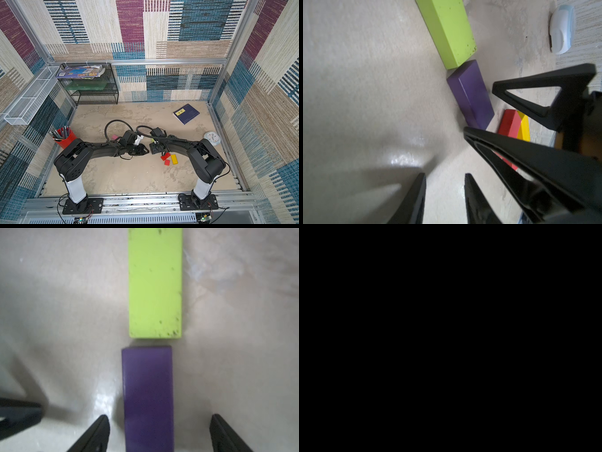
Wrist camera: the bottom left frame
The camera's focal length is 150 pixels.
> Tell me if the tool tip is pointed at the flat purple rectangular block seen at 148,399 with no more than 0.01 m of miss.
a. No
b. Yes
a. No
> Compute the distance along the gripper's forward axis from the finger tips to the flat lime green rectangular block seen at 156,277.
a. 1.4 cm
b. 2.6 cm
b. 2.6 cm
